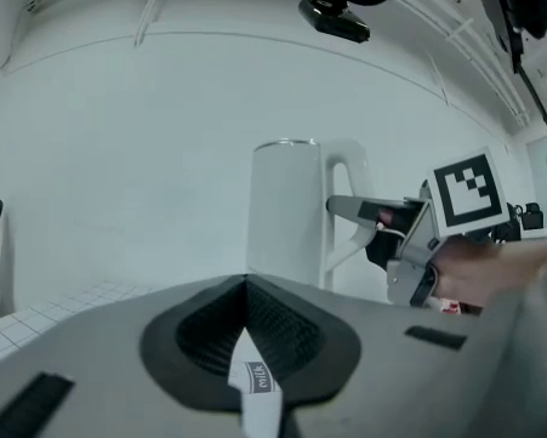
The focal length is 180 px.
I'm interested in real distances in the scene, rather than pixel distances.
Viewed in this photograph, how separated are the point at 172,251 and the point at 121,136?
0.51 metres

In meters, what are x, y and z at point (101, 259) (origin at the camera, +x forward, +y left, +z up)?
(0.535, 0.663, -0.189)

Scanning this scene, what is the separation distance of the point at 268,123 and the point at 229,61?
1.188 feet

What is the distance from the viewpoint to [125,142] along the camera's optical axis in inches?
20.94

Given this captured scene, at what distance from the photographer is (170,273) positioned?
0.64 meters

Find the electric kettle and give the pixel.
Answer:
(288, 211)

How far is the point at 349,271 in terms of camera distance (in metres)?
0.79

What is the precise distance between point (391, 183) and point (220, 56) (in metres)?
1.01

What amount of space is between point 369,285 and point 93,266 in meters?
1.19

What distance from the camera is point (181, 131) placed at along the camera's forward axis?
0.60 m

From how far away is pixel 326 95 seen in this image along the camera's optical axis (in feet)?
2.41

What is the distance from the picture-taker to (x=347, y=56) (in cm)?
74.9

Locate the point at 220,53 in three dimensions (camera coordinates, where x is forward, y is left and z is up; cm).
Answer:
(60.4, 22.0, 75.1)

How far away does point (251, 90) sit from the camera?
2.145 feet

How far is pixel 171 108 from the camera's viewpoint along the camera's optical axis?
575mm
